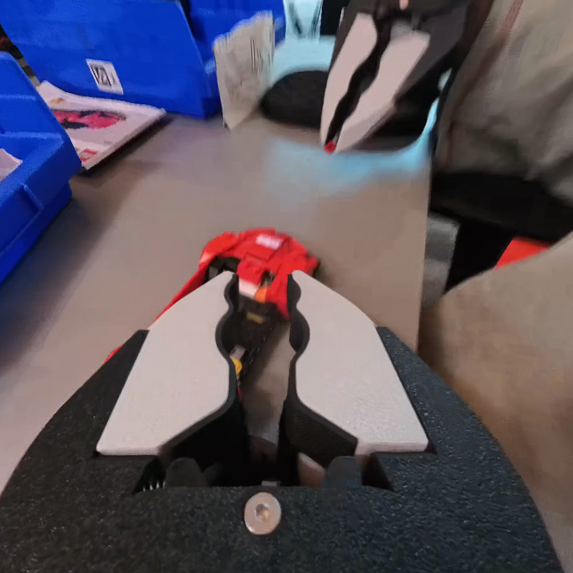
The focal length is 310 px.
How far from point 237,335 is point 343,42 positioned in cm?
24.9

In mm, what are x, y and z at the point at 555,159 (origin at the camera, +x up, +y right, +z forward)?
(100, 211, 270)

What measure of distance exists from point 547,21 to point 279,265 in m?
0.255

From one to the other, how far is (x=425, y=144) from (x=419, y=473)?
347 millimetres

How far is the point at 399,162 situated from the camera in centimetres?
31.3

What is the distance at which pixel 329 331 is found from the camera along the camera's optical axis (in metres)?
0.094

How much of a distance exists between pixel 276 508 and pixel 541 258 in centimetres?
21.3

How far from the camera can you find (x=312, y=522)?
48 millimetres

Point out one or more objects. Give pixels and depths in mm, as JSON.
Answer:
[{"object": "grey table", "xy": [173, 206], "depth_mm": 266}, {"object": "instruction booklet", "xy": [101, 126], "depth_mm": 334}, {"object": "upright paper bag", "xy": [246, 61], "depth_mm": 342}, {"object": "red lego car", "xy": [261, 251], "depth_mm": 196}]

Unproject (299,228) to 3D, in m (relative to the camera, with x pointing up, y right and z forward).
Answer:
(0.046, 0.008, 0.253)

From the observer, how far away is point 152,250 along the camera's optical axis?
0.234 m

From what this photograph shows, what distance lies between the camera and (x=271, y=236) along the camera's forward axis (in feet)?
0.688

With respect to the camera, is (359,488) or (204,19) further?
(204,19)

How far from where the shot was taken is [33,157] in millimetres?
217

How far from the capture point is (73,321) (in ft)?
0.630

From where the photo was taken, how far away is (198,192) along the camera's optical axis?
0.280 meters
